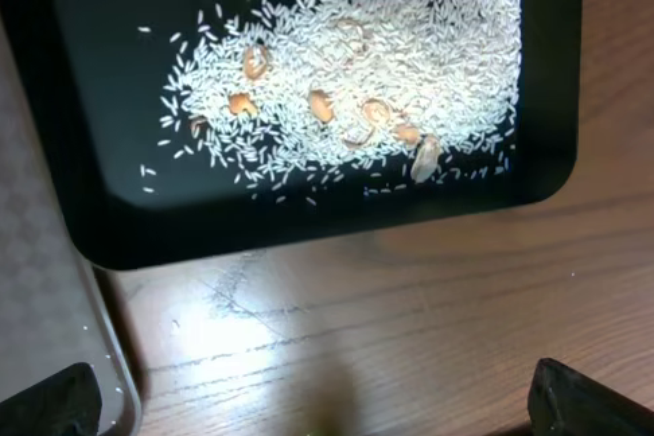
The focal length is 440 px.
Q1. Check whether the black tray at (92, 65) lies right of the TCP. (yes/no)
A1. no

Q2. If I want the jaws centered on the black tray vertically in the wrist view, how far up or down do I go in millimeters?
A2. up: 60 millimeters

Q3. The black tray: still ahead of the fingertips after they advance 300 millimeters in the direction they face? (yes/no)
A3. no

